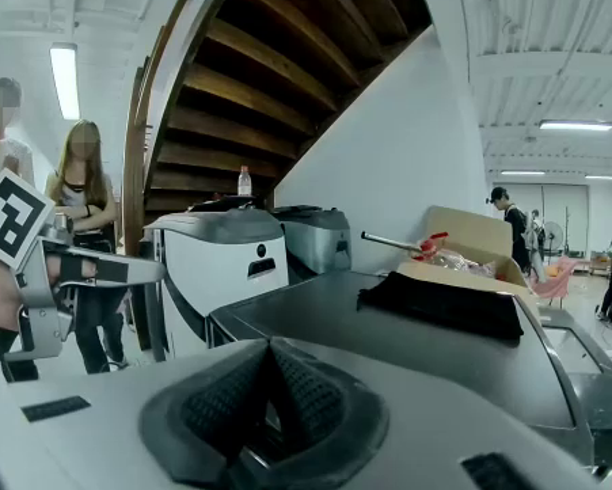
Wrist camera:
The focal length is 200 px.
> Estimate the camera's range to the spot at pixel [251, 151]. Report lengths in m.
1.56 m
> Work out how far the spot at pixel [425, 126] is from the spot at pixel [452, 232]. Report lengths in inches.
29 in
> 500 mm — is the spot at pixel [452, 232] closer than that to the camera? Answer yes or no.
no
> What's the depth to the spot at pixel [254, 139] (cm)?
142 cm
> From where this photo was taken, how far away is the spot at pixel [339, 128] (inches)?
62 in
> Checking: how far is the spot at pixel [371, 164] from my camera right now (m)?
1.50 m
